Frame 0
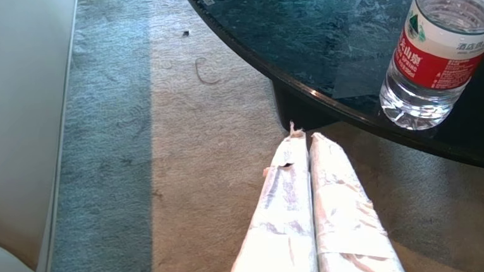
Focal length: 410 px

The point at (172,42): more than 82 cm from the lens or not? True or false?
true
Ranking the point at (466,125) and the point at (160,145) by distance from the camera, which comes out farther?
point at (160,145)
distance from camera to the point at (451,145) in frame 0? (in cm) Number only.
36.7
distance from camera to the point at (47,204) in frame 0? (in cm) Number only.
62.9
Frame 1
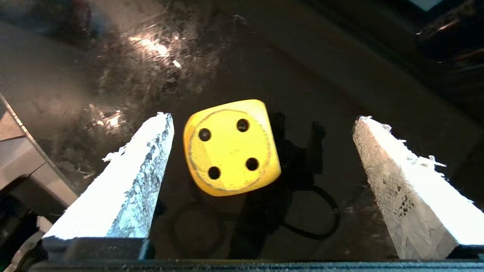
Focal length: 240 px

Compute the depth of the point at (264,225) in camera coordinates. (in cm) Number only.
18.9
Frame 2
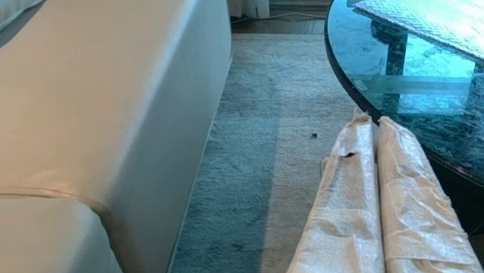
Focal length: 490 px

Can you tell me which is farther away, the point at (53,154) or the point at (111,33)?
point at (111,33)
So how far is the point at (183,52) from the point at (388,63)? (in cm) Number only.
34.1
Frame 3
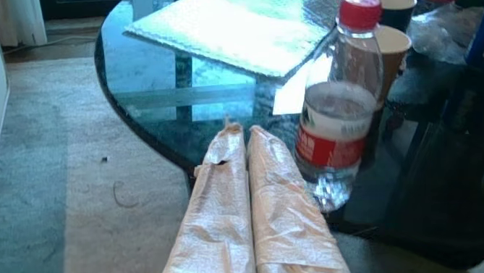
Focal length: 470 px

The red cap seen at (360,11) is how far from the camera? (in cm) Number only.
38.8
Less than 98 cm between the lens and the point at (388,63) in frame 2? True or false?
true
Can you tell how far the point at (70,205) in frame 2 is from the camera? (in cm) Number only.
54.1
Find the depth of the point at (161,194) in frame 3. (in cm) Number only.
111.2
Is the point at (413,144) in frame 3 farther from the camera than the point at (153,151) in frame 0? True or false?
false
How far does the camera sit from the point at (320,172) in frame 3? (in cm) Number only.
45.8
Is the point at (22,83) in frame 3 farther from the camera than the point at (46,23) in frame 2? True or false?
true
